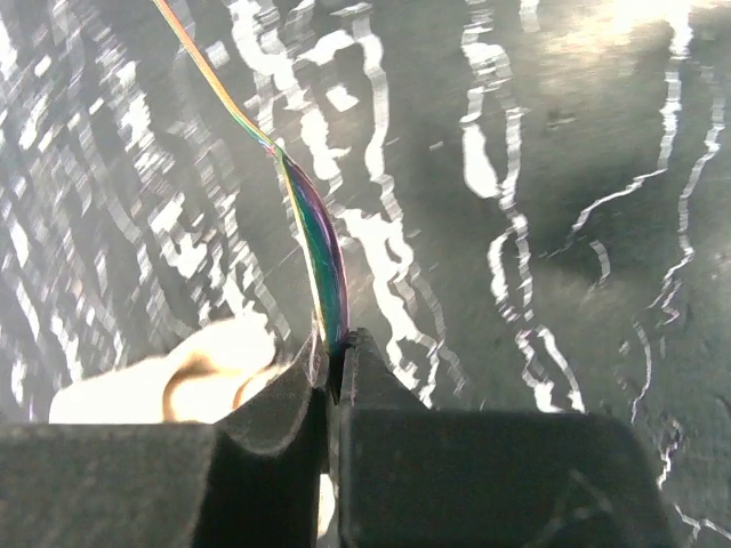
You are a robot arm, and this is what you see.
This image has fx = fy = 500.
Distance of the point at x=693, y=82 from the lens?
Roughly 146 mm from the viewpoint.

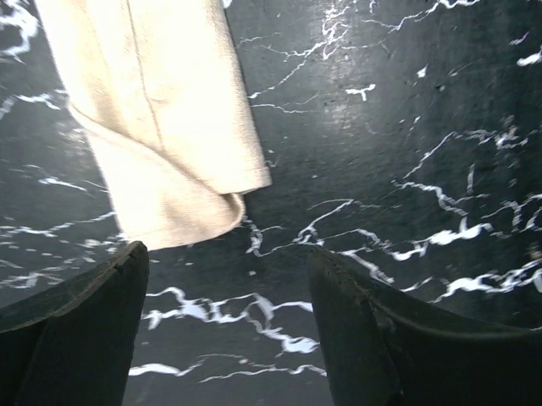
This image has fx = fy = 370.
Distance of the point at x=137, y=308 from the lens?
Roughly 129 mm from the viewpoint.

